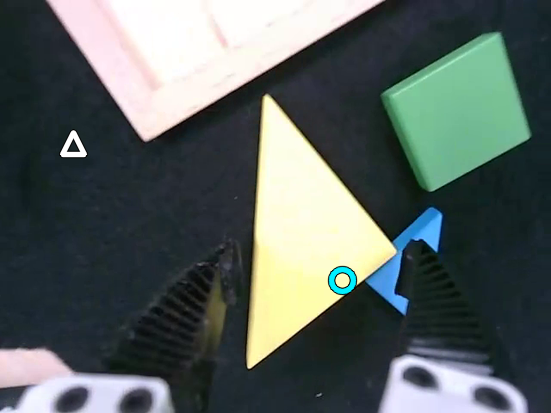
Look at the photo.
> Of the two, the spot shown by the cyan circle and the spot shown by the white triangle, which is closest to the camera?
the spot shown by the white triangle
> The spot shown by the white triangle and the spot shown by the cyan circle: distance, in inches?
3.9 inches
